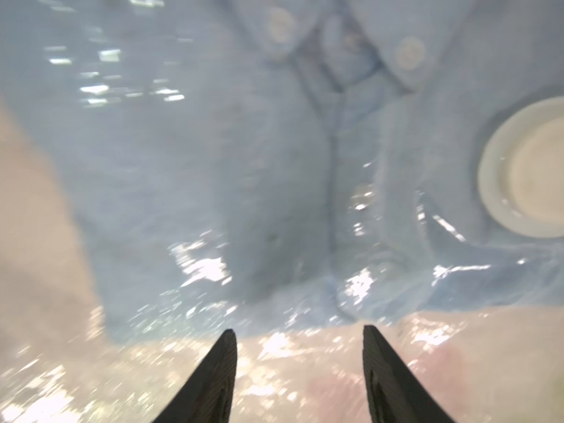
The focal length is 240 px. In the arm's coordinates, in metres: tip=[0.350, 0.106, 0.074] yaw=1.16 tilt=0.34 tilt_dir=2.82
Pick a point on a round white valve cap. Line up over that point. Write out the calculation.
Round white valve cap: pixel (556, 166)
Where the gripper would land: (300, 288)
Error right in the picture ≈ 0.133 m
Error up in the picture ≈ 0.069 m
Picture right, in the arm's axes = (cos(yaw), sin(yaw)) = (cos(1.16), sin(1.16)) = (0.399, 0.917)
Picture up, in the arm's axes = (-sin(yaw), cos(yaw)) = (-0.917, 0.399)
Move = error right * picture right + error up * picture up = 0.133 * (0.399, 0.917) + 0.069 * (-0.917, 0.399) = (-0.010, 0.149) m
Goal = tip + move = (0.350, 0.106) + (-0.010, 0.149) = (0.340, 0.255) m
Distance to move = sqrt((-0.010)^2 + 0.149^2) = 0.149 m
Already lined up (within 0.02 m)? 0.149 >= 0.02, so no
